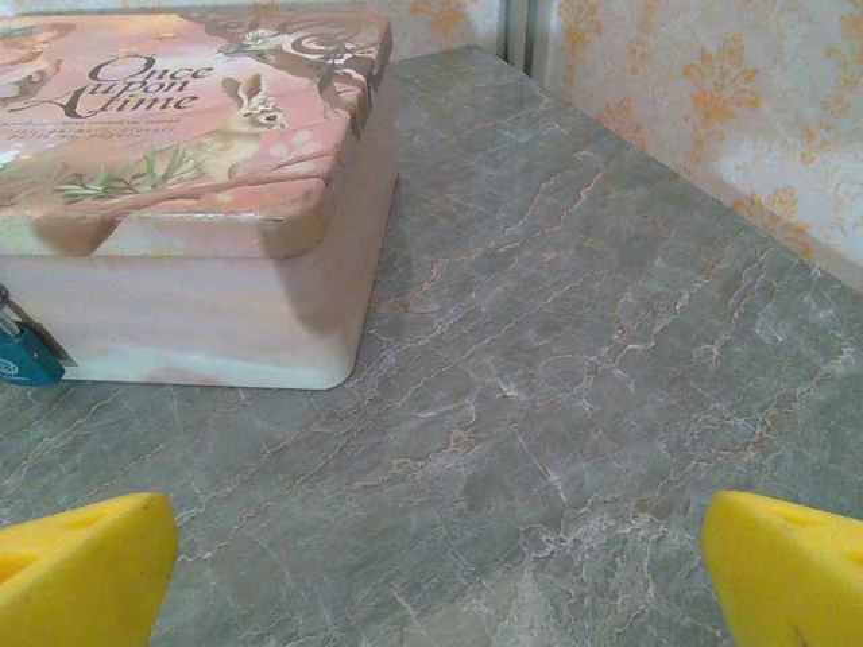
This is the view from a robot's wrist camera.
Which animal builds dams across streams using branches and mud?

The beaver

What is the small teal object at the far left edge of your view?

A padlock

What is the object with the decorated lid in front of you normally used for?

Storing things inside

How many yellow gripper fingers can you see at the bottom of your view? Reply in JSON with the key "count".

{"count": 2}

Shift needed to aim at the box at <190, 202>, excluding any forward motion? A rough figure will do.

0.07 meters left and 0.04 meters up should do it.

